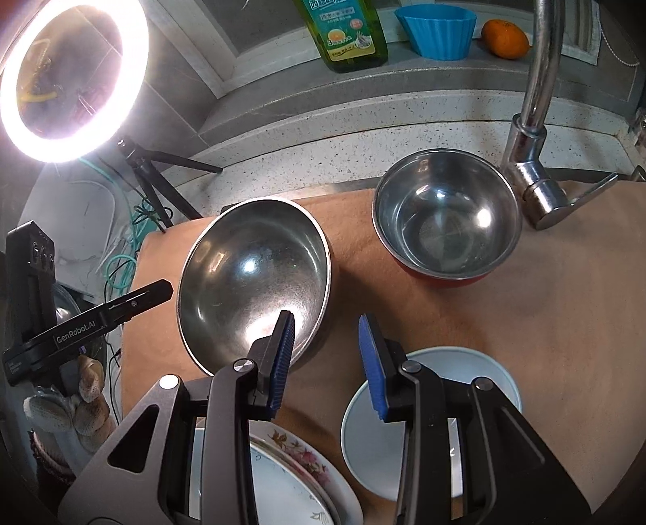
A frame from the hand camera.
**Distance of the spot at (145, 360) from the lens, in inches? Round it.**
11

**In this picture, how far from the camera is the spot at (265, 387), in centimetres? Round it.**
7

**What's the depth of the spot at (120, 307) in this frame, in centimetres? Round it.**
13

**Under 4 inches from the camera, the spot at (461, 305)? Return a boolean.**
False

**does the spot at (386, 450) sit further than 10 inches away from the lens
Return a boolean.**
False

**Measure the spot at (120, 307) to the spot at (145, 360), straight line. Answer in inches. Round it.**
9

